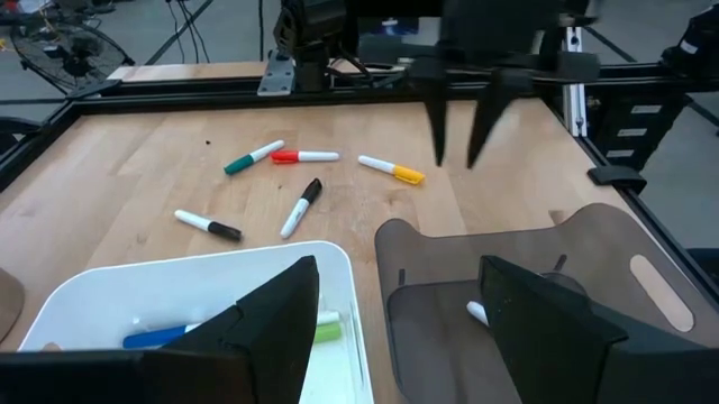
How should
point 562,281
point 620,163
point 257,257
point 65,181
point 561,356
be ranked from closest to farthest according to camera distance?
point 561,356 → point 257,257 → point 562,281 → point 65,181 → point 620,163

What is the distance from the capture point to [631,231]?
0.877 feet

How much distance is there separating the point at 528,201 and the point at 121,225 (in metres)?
0.44

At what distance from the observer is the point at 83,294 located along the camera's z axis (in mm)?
243

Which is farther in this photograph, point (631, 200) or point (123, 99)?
point (123, 99)

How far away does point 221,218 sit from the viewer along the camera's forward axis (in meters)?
0.39

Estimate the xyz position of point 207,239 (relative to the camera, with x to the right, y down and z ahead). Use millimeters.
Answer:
(-158, 35, 370)

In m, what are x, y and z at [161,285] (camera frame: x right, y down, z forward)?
(-0.145, 0.058, 0.261)

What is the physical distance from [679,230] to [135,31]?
13.279 feet

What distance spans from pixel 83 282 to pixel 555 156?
49.7 centimetres

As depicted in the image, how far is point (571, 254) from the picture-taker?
306mm

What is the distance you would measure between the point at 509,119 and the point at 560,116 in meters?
0.08

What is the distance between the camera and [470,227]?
376 millimetres

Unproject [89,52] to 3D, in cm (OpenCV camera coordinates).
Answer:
(-155.7, -87.5, 204.8)

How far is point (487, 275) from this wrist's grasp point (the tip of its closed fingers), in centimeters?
2.6

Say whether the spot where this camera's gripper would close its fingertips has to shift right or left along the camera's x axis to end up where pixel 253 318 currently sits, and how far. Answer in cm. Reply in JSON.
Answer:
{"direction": "left", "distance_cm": 3.1}

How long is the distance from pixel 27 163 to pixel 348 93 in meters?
0.44

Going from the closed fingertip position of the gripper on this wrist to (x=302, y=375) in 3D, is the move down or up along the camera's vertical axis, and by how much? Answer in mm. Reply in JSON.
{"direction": "down", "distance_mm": 23}

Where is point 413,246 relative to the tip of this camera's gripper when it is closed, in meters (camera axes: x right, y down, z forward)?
(0.031, 0.013, 0.180)

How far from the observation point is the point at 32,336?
0.21m

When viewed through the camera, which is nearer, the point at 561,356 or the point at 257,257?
the point at 561,356

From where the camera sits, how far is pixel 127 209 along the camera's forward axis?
40.6 centimetres

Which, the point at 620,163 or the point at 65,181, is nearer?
the point at 65,181

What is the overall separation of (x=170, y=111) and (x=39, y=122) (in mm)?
165

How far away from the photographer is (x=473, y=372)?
26.7cm

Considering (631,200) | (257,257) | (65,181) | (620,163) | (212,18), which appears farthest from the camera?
(212,18)

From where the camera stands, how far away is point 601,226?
27.9 cm
